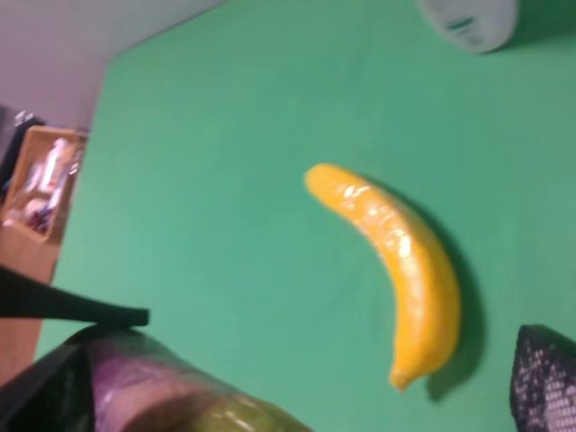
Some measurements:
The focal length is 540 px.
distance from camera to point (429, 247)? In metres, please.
The depth is 0.34 m.
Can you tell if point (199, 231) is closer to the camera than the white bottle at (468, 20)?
no
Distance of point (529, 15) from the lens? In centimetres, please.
Estimated at 37 cm.
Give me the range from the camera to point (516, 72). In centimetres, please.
Roughly 36 cm.
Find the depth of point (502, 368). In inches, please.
Approximately 12 in.
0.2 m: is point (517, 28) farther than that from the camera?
yes
